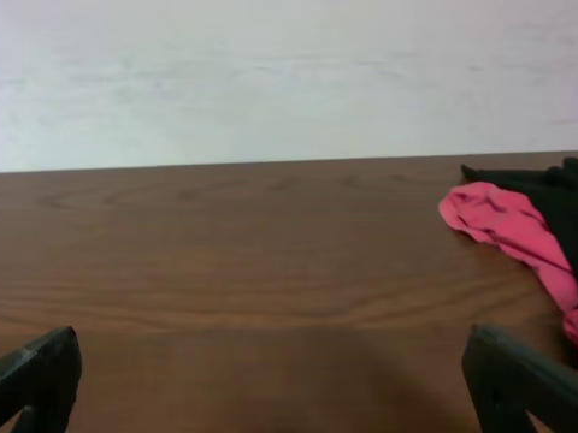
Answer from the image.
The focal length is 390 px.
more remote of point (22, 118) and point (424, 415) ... Point (22, 118).
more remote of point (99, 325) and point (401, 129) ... Point (401, 129).
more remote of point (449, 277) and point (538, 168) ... Point (538, 168).
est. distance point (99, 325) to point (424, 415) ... 26 cm.
